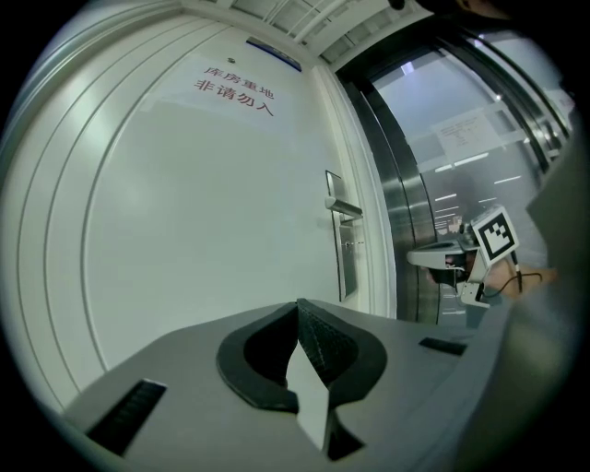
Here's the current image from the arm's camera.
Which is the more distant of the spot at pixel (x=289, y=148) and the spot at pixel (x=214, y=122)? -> the spot at pixel (x=289, y=148)
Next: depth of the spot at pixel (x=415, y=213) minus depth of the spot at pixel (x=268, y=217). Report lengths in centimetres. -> 33.9 centimeters
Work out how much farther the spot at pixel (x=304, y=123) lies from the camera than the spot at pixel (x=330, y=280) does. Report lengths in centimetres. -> 4.9 centimeters
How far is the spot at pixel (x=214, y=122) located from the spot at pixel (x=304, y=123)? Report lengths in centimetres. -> 26.3 centimeters
